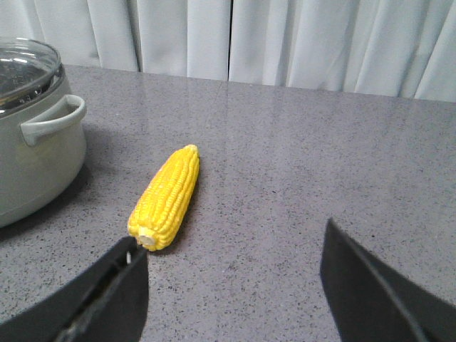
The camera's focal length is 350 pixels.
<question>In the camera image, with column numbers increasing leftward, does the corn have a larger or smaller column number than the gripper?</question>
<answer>Larger</answer>
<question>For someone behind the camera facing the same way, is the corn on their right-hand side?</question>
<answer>No</answer>
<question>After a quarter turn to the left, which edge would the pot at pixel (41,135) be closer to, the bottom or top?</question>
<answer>Bottom</answer>
